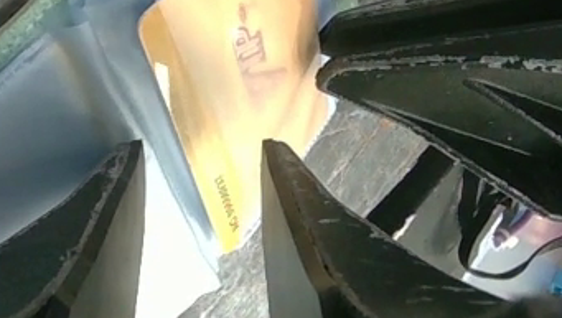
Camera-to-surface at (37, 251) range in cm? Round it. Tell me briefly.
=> About 9 centimetres from the camera.
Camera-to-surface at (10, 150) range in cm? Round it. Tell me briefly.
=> About 13 centimetres from the camera.
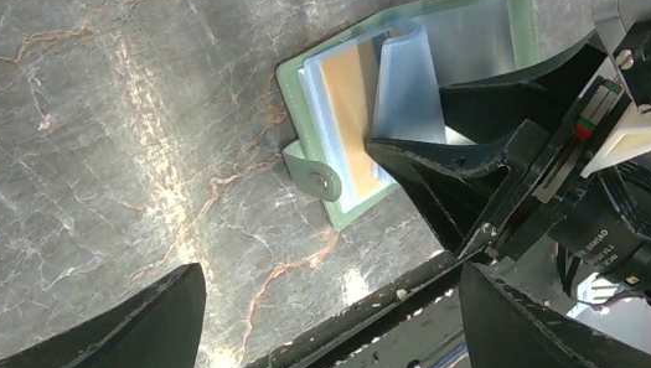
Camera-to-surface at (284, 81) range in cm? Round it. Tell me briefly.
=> About 28 centimetres from the camera.
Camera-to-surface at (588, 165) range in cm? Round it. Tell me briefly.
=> About 20 centimetres from the camera.
